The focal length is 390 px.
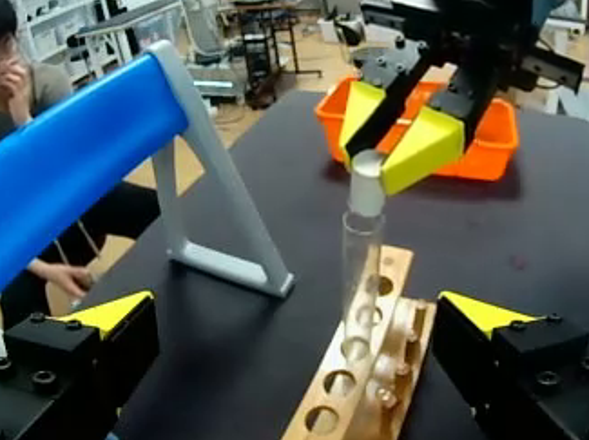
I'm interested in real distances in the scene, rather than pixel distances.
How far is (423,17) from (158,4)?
3630 millimetres

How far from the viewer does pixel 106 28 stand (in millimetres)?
2532

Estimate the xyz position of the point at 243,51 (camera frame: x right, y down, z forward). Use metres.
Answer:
(-0.367, -1.199, 2.554)

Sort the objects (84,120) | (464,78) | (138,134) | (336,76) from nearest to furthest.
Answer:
(464,78)
(84,120)
(138,134)
(336,76)

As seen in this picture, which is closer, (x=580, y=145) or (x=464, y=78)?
(x=464, y=78)

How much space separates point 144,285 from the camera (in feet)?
1.471

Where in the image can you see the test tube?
(361,248)

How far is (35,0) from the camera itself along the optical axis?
313.3 centimetres

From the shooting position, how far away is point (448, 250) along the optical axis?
0.427 m

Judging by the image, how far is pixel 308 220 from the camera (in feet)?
1.652

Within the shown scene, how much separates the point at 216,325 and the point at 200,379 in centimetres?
6.6

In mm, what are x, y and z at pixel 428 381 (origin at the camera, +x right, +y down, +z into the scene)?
(119, 150, 314)

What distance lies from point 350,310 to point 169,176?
0.249 metres

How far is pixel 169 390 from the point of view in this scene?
339 mm

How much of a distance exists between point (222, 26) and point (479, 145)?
2.972 m

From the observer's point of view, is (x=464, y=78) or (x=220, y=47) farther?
(x=220, y=47)

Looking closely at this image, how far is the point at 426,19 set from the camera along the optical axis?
7.94 inches

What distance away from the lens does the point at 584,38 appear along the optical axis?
315.5 centimetres
